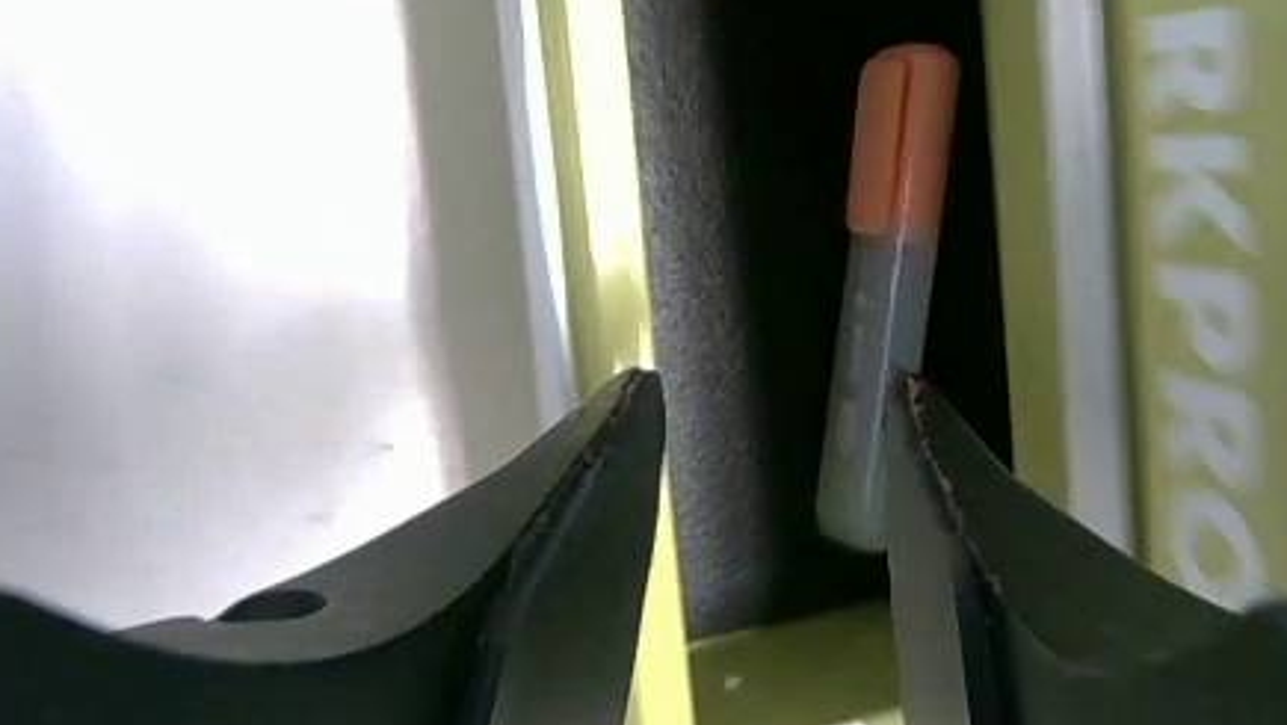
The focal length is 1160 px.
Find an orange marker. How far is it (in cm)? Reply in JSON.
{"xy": [909, 87], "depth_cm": 27.2}
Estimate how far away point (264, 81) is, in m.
0.247
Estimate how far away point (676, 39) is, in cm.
26.8
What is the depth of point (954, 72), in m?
0.275
